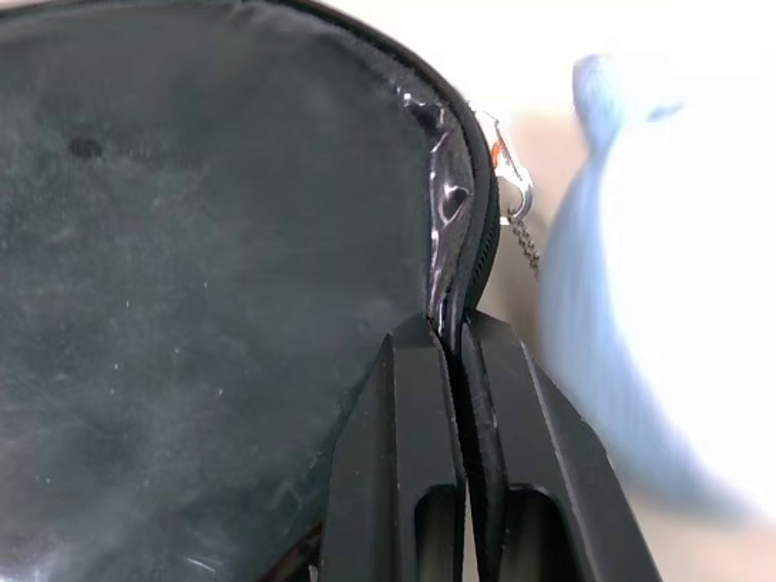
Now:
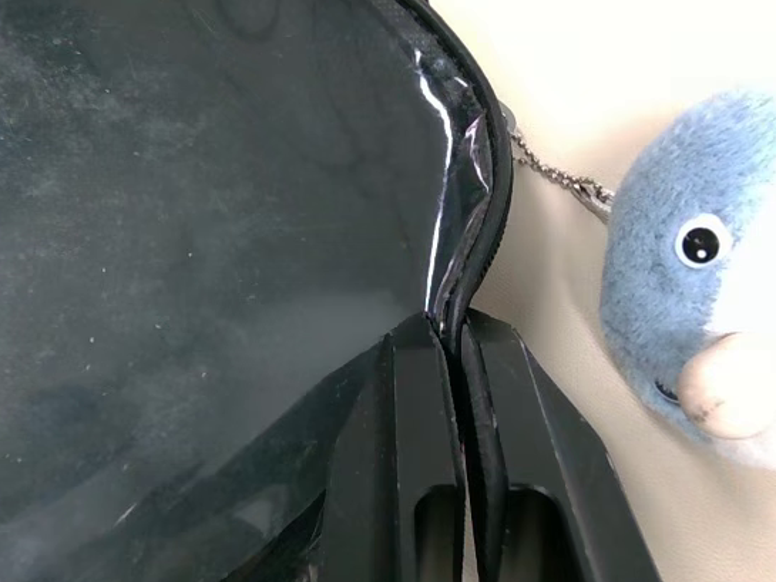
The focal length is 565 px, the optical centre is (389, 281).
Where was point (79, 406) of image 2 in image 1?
moved
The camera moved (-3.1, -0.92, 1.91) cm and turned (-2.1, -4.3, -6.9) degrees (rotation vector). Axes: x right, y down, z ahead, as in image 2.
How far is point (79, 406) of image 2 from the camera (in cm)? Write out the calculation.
In image 1: it moved, so can't triangulate
Estimated depth ≈ 10.3 cm
